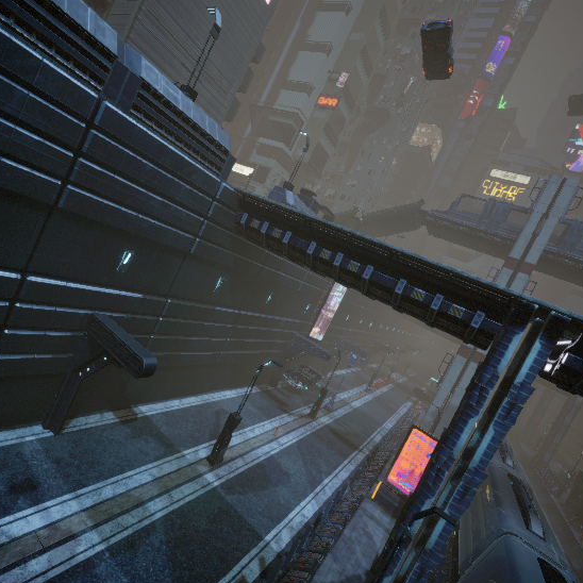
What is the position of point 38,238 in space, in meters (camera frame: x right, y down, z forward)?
(-8.05, -1.68, 10.37)

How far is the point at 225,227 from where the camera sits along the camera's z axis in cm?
1669

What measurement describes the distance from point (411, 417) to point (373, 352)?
55.6 ft

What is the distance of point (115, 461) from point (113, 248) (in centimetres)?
829

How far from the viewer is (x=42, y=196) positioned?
9.66 meters

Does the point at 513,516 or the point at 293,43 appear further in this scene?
the point at 293,43

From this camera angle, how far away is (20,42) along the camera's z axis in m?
7.92

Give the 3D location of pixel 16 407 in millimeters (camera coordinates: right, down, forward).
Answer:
(-10077, 4249, 12090)

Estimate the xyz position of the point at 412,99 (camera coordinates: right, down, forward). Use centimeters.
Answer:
(2212, -3549, 6286)

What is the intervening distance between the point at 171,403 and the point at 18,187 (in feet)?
44.3

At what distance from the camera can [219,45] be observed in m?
24.1

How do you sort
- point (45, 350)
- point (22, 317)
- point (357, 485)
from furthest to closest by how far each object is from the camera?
point (357, 485) > point (45, 350) > point (22, 317)

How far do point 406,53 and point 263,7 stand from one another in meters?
45.7

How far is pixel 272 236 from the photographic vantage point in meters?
15.9

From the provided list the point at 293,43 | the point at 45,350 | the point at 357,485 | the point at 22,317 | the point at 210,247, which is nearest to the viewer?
the point at 22,317

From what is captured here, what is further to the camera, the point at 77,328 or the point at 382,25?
the point at 382,25

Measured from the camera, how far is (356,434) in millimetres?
27865

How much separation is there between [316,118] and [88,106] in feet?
148

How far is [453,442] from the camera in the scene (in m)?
11.5

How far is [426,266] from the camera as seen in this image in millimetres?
13602

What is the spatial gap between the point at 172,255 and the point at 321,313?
19.8 m

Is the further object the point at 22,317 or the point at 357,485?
the point at 357,485

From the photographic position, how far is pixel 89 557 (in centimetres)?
955
